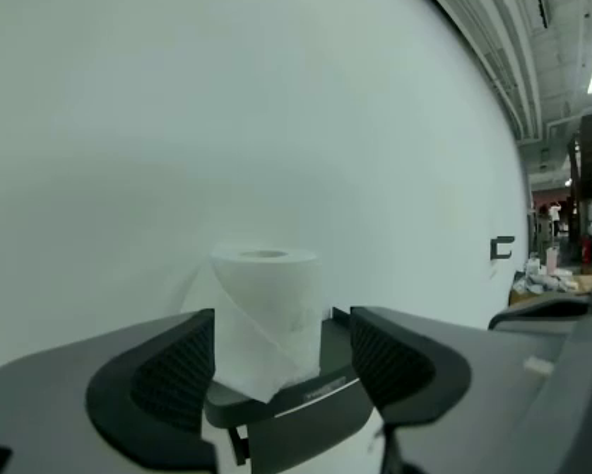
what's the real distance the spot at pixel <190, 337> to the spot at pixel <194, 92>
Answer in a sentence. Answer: The distance from the spot at pixel <190, 337> to the spot at pixel <194, 92> is 22.2cm.
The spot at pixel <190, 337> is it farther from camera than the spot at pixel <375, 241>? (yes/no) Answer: no
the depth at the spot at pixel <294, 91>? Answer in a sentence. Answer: The range from the camera to the spot at pixel <294, 91> is 24.0cm.
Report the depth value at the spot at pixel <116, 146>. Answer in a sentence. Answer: The distance between the lens and the spot at pixel <116, 146> is 14.0cm.
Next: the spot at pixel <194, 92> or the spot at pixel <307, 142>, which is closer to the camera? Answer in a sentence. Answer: Between the spot at pixel <194, 92> and the spot at pixel <307, 142>, the one closer to the camera is the spot at pixel <194, 92>.
